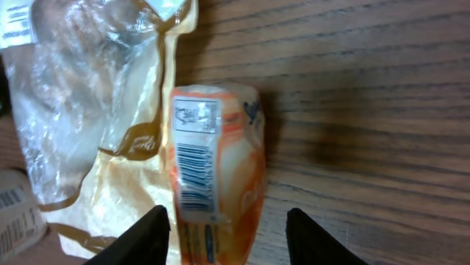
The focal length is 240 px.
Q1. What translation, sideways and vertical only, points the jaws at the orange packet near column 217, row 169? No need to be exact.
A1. The move is 5 mm to the left and 26 mm up.

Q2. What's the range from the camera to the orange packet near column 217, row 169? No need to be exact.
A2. I'd say 81 mm.

